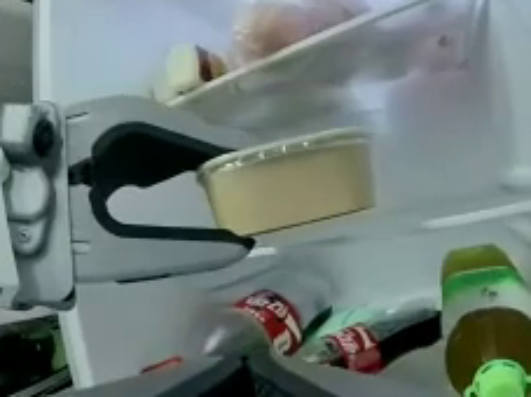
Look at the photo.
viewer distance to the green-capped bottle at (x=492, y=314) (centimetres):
24.5
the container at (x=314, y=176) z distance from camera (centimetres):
19.4
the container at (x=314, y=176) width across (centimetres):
4.6
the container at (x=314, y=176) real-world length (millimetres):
97
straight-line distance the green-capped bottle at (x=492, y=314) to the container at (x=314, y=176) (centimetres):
20.0
